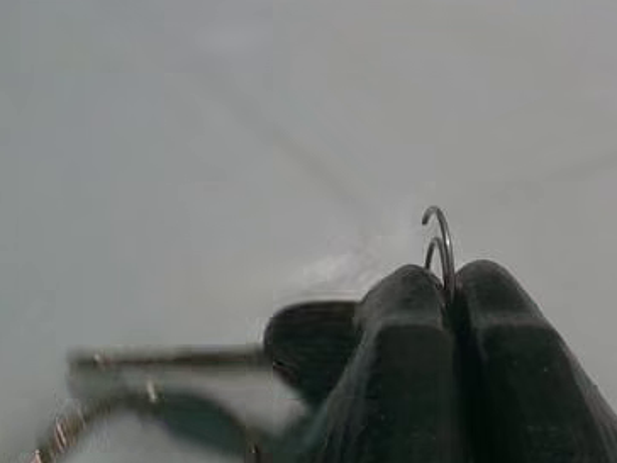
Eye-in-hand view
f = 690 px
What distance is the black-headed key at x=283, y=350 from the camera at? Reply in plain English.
I'd say 14.4 cm.
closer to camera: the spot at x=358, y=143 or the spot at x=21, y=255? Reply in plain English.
The closer one is the spot at x=21, y=255.
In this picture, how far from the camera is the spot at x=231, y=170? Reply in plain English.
The spot at x=231, y=170 sits about 19.4 cm away.
